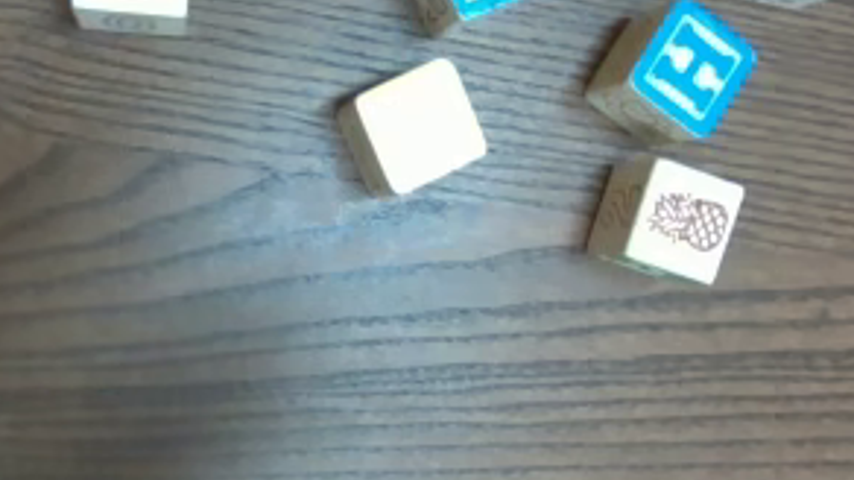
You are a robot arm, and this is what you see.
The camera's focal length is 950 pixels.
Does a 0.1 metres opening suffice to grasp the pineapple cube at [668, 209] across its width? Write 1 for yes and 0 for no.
1
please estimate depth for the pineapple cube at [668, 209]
0.279 metres
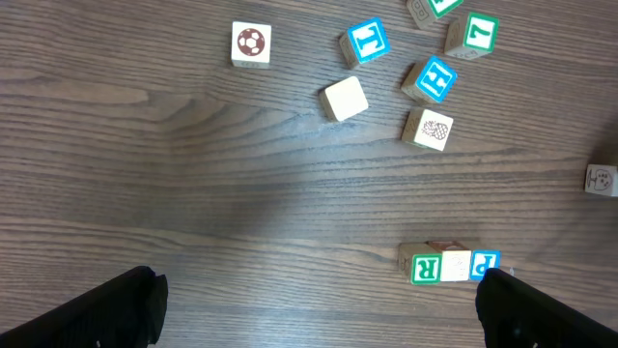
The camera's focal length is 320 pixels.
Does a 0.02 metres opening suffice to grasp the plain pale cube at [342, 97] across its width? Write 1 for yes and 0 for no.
0
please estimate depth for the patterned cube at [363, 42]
0.261 metres
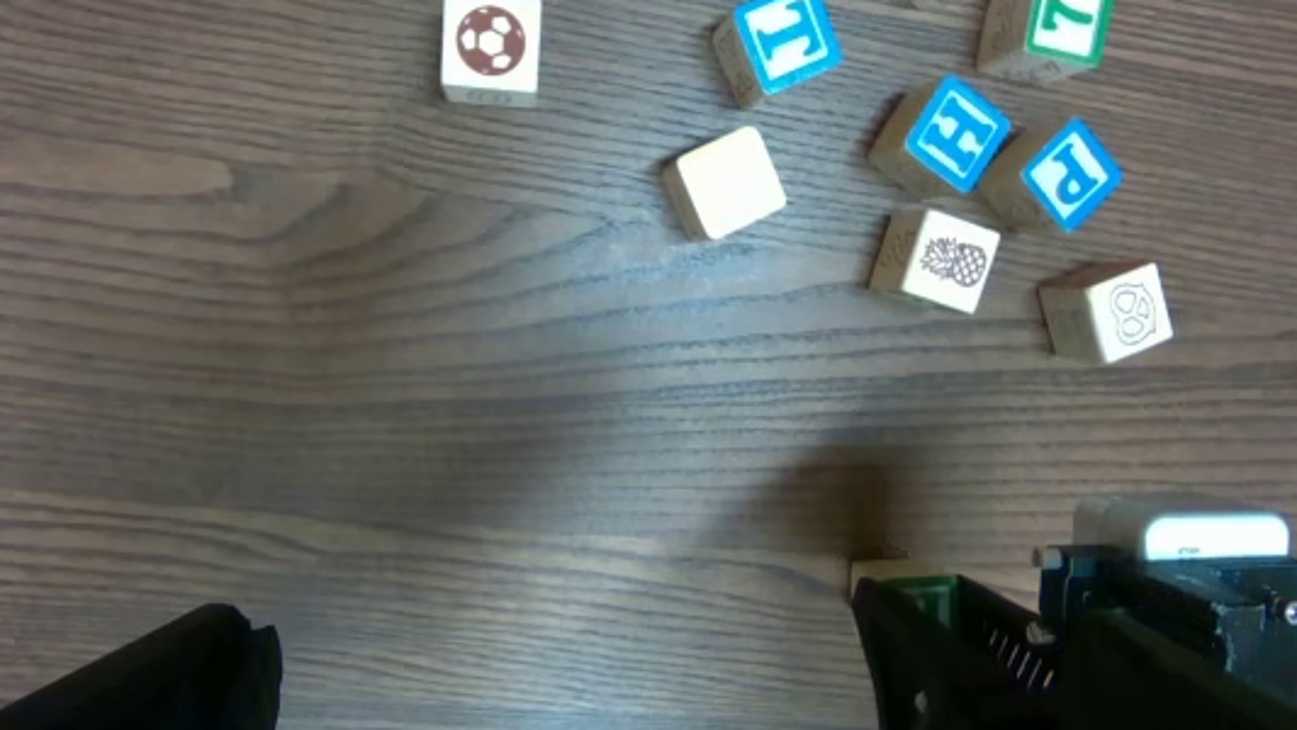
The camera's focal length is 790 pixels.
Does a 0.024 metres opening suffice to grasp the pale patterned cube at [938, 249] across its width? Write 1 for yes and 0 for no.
0
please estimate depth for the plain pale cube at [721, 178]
0.264 metres
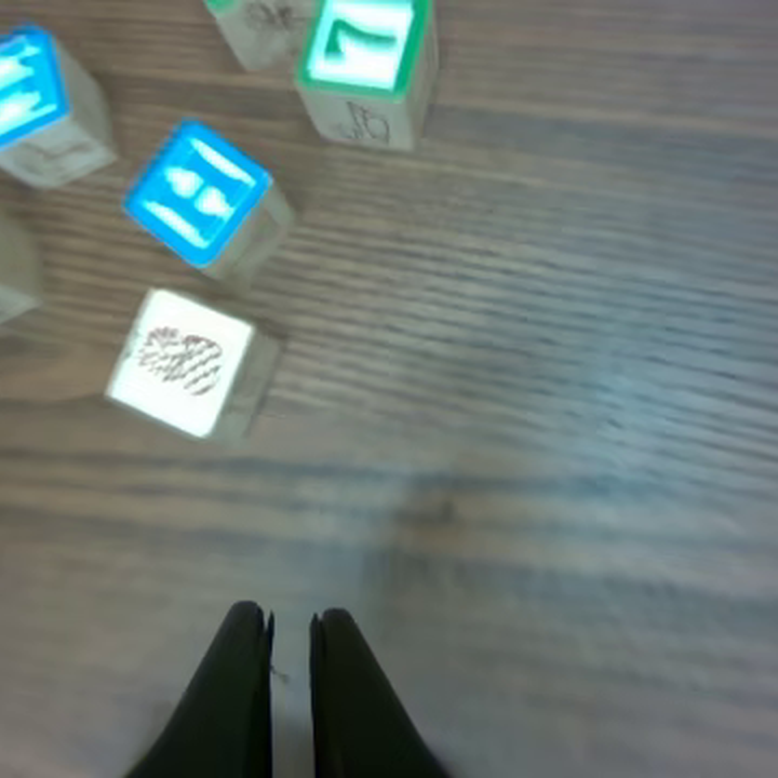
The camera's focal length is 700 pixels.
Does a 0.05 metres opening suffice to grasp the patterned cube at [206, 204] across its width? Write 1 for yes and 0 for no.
1
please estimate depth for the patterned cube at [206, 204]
0.183 metres
